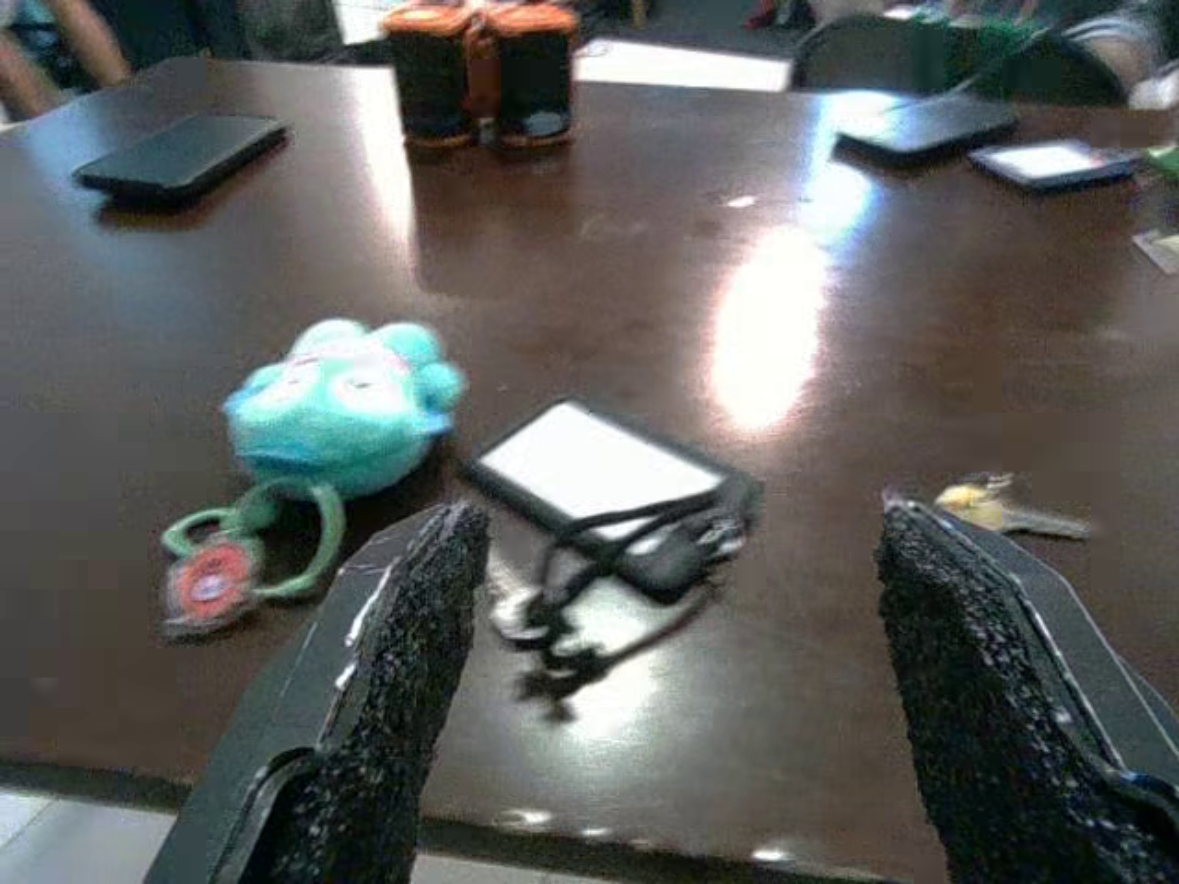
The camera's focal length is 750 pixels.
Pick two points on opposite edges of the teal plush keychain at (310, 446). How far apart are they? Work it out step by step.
True size ≈ 14.3 cm
Edge pixels: (166, 616), (414, 325)
Apparent size = √((414 − 166)² + (616 − 325)²) = 382 px
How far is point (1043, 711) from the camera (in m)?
0.069
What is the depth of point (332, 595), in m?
0.083
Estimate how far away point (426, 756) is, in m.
0.087
